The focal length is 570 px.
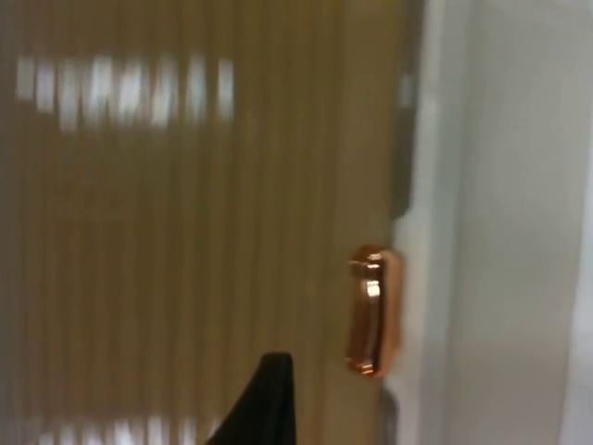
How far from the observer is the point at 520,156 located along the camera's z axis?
0.683 feet

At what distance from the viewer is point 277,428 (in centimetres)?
12.3

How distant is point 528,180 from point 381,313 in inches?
2.87

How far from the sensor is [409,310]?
21.2cm

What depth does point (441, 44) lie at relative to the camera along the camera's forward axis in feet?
0.67

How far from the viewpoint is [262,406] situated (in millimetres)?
121

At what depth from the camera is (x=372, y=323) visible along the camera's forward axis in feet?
0.68

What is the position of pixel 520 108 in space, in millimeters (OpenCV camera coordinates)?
(79, -44, 204)

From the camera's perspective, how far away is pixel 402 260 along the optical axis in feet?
0.69

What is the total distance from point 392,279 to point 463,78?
0.251 ft

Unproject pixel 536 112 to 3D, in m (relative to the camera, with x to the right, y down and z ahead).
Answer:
(0.084, -0.043, 0.203)

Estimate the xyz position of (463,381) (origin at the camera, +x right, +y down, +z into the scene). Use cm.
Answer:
(6.5, 5.9, 22.7)

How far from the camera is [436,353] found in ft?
0.72

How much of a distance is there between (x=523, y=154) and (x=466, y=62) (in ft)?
0.13

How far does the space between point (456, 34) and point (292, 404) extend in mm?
140

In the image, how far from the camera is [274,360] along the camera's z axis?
0.14 metres
